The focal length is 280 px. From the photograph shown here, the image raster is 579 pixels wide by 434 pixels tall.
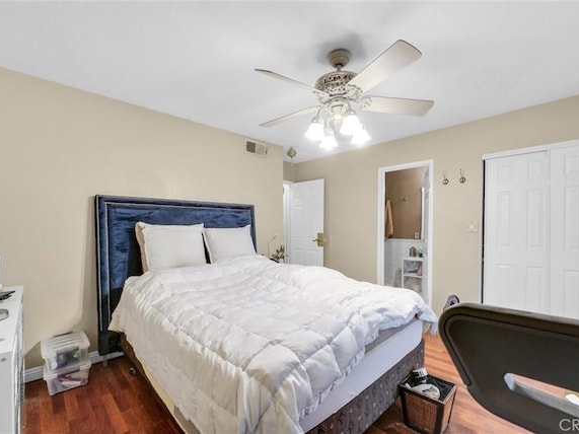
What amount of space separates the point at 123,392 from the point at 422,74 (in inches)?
129

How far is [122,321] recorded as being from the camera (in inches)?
88.6

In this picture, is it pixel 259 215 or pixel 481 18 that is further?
pixel 259 215

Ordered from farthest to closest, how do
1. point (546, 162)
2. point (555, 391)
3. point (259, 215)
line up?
point (259, 215) > point (546, 162) > point (555, 391)

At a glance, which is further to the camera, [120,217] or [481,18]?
[120,217]

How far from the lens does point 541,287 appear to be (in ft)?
8.46

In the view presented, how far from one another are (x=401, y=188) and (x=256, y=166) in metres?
2.68

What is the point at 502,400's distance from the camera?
0.54m

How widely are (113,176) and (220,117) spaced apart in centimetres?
121

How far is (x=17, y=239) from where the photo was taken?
2.21 meters

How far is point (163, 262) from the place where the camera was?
2495 millimetres

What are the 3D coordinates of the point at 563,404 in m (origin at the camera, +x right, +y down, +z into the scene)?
(0.51, 0.35, 0.50)

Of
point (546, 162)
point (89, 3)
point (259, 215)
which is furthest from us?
point (259, 215)

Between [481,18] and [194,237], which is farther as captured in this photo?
[194,237]

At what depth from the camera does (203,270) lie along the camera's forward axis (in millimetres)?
2407

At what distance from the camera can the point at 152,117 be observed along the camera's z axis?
2899 mm

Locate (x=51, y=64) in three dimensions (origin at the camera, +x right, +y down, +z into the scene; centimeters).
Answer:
(-174, -112, 211)

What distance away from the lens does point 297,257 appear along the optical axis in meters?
4.87

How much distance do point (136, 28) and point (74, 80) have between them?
3.41 ft

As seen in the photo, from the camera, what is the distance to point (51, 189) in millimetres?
2342

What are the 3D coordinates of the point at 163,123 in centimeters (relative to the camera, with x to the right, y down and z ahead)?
(-131, -98, 297)

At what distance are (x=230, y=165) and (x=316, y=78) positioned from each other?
5.57 feet

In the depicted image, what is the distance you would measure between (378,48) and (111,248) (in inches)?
106
